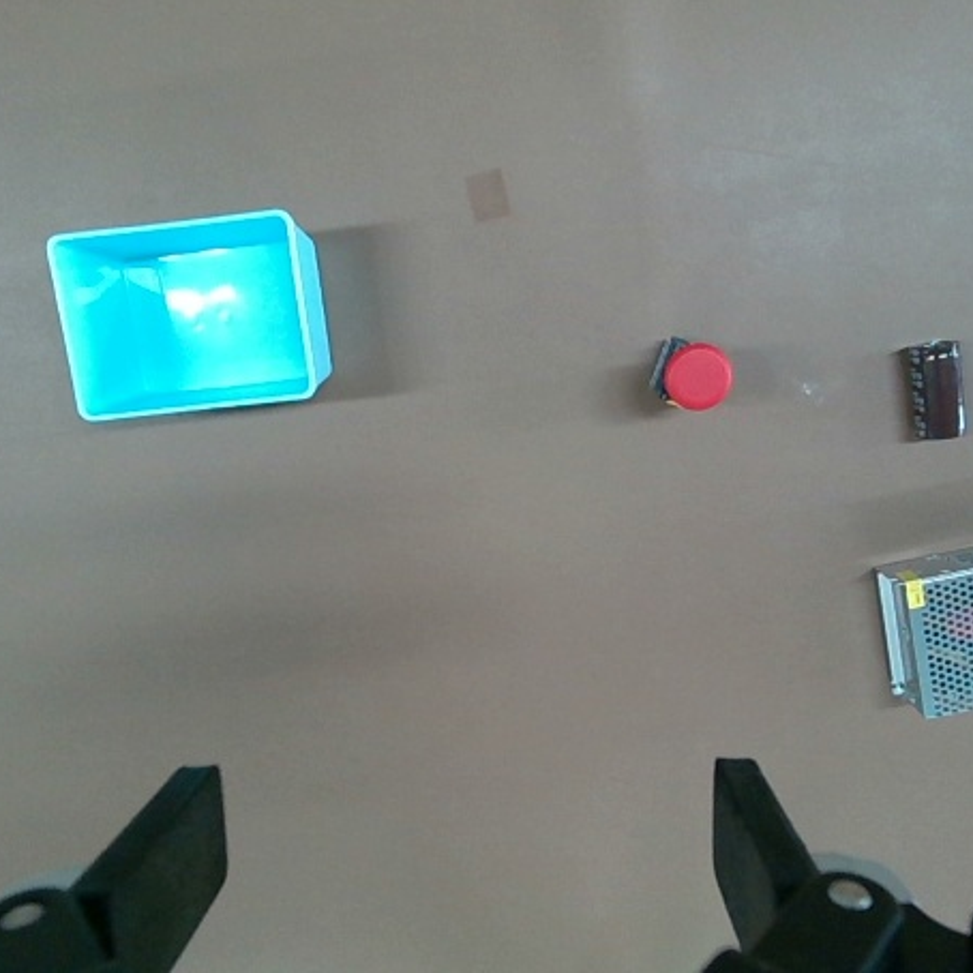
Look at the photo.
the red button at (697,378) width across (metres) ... 0.040
